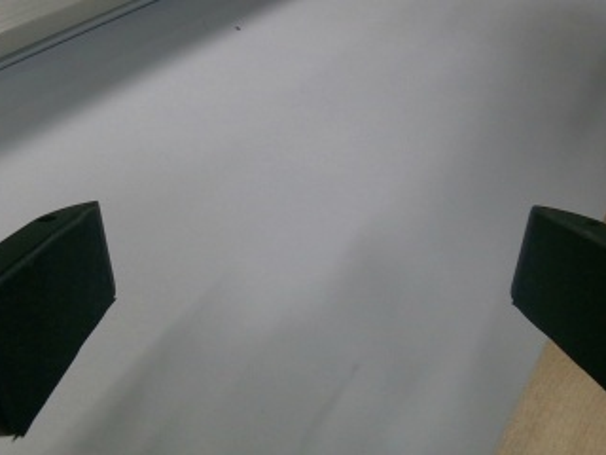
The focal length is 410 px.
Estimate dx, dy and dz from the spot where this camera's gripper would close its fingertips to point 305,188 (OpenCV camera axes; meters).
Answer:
(-0.004, -0.018, 0.053)

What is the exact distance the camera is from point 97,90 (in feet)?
0.58

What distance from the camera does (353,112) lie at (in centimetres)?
19.4

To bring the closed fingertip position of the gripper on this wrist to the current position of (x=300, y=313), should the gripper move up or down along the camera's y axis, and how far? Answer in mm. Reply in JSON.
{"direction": "down", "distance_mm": 26}

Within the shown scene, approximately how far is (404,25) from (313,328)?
197 millimetres

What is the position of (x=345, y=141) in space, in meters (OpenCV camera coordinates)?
(0.019, -0.038, 0.183)

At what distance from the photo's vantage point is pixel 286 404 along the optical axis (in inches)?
4.67

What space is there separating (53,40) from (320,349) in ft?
0.60

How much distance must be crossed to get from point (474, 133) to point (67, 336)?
0.19m

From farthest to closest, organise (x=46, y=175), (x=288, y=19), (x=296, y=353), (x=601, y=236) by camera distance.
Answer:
1. (x=288, y=19)
2. (x=46, y=175)
3. (x=296, y=353)
4. (x=601, y=236)

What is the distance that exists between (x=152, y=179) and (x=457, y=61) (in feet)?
0.58

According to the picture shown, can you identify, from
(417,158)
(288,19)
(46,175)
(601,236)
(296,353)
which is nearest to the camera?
(601,236)

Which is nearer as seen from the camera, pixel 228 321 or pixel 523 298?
pixel 523 298

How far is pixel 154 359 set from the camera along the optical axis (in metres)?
0.12

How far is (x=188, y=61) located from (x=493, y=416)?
0.19m

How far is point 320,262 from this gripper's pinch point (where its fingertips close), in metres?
0.04

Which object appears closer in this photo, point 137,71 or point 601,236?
point 601,236

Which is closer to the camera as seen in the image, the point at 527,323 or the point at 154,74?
the point at 527,323

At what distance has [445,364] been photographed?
5.23 inches

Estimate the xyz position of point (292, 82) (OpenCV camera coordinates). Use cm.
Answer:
(-0.5, -7.0, 20.0)

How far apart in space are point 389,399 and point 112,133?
0.14 m

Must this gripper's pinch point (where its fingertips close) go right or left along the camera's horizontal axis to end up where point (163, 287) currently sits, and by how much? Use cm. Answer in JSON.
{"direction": "left", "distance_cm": 5.0}

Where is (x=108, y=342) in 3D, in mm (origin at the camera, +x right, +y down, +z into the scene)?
(-58, 34, 120)

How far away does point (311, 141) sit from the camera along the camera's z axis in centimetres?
18.0

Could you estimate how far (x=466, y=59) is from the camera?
0.768 ft

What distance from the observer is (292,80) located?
0.20 m

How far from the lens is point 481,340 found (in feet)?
0.46
